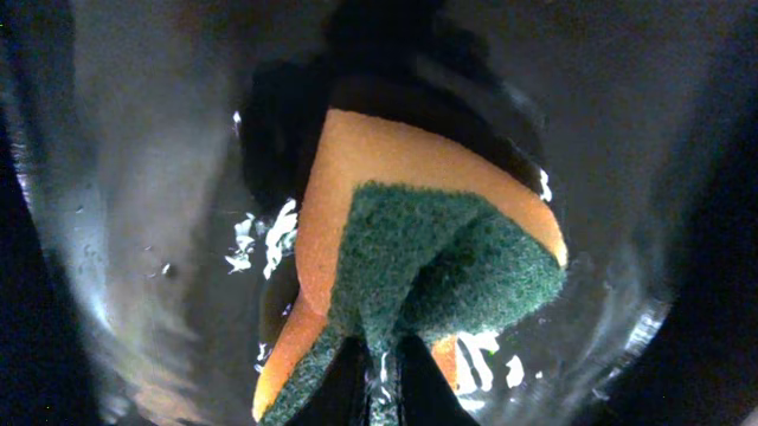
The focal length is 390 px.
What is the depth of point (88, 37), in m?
0.082
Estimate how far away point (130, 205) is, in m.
0.101
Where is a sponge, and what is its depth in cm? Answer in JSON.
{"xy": [430, 249], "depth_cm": 7.7}
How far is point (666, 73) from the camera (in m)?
0.089
